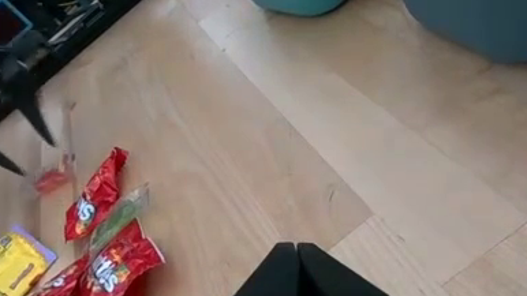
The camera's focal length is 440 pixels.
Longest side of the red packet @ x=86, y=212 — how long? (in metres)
approximately 0.086 metres
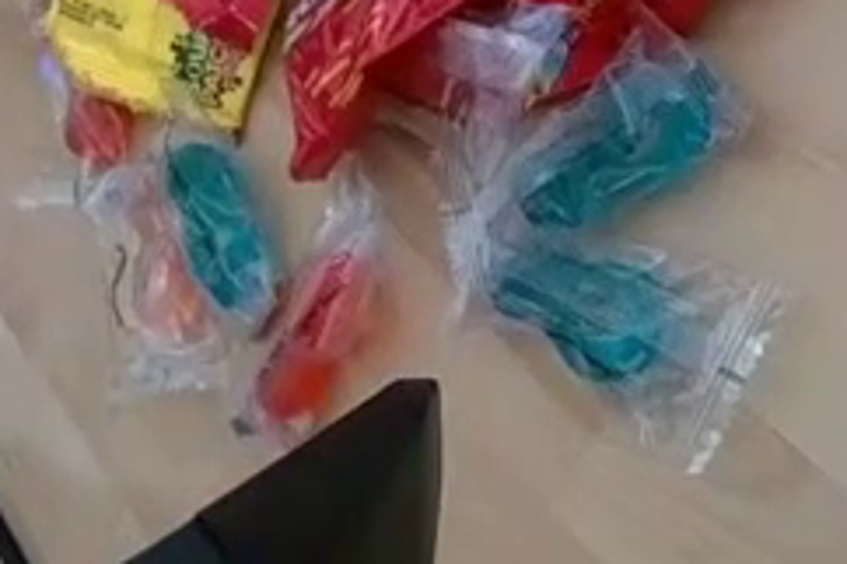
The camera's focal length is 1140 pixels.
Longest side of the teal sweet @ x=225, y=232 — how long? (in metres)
approximately 0.053 metres
